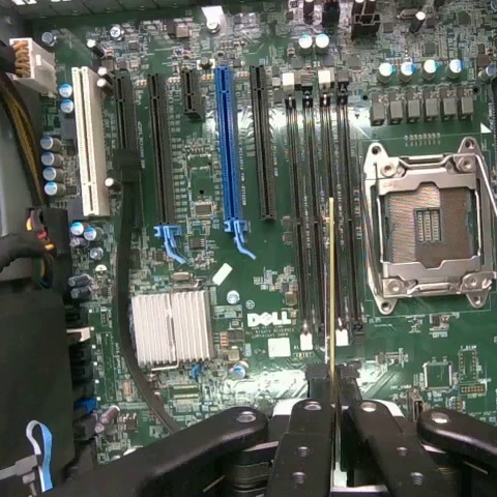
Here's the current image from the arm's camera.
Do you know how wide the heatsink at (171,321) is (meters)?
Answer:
0.045
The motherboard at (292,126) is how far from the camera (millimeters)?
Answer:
245
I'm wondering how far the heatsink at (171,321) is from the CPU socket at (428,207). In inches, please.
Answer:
6.7
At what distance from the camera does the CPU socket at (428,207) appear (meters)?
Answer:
0.245
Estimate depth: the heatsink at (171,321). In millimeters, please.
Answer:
246
